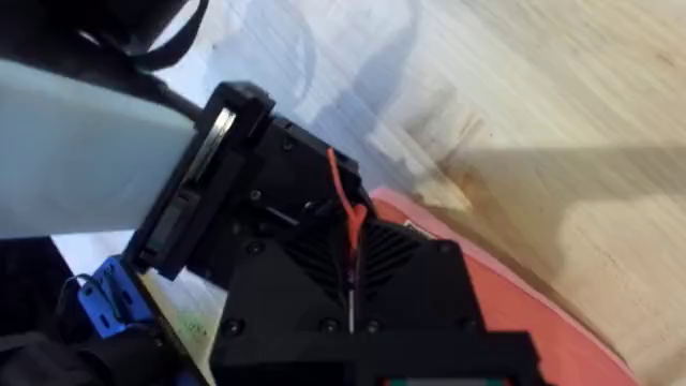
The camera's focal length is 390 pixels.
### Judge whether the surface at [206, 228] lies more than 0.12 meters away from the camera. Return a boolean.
True

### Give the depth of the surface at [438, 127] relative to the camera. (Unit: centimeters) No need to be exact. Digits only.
29

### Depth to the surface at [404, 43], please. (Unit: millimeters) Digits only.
300

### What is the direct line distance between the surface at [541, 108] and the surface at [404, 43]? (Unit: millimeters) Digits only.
110

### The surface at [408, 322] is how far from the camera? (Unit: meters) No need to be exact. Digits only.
0.13

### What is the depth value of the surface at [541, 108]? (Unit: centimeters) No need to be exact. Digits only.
27

